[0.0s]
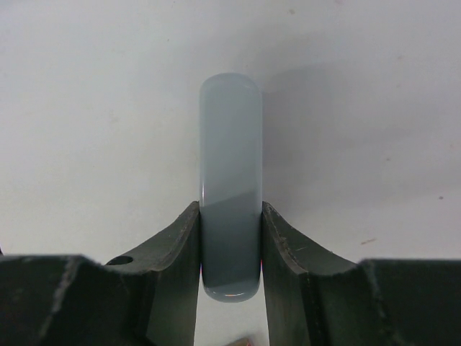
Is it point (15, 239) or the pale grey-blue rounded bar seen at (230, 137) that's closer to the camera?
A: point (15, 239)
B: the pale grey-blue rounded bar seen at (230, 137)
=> B
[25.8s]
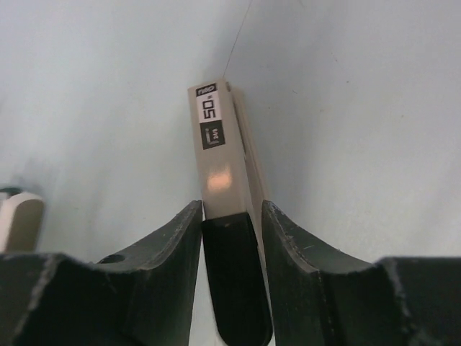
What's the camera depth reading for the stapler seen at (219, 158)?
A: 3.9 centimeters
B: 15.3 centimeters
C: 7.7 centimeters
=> B
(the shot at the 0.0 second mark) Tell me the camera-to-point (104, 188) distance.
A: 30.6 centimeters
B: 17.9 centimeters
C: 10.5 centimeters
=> B
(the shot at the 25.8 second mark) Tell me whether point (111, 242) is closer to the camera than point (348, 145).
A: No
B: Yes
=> A
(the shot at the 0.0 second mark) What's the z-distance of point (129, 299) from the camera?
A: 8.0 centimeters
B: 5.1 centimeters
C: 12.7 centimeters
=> B
